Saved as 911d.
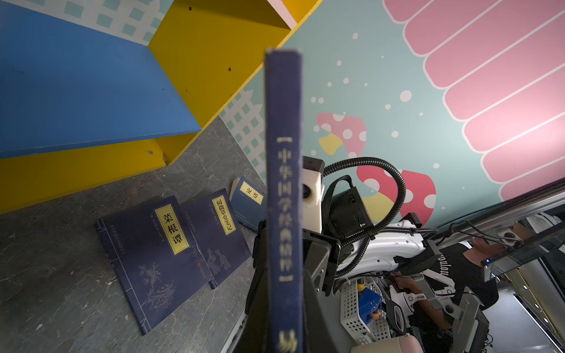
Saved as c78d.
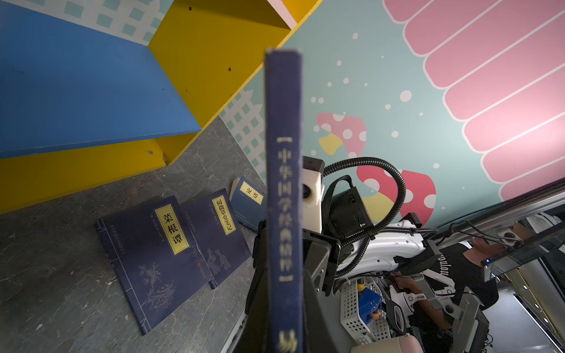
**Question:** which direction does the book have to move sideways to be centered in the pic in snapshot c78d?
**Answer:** Right.

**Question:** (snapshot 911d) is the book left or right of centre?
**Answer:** Left.

